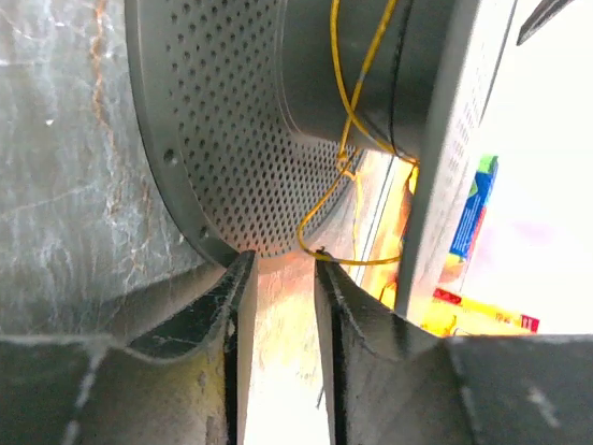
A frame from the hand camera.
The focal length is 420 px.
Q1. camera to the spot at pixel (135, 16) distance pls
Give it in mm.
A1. around 85 mm

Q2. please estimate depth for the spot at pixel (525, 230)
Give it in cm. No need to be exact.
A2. around 56 cm

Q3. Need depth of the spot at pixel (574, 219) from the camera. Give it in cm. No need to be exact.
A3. around 54 cm

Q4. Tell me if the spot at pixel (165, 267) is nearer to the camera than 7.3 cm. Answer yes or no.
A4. no

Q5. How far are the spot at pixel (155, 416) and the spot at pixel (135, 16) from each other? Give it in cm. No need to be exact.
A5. around 8 cm

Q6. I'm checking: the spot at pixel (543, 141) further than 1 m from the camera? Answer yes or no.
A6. no

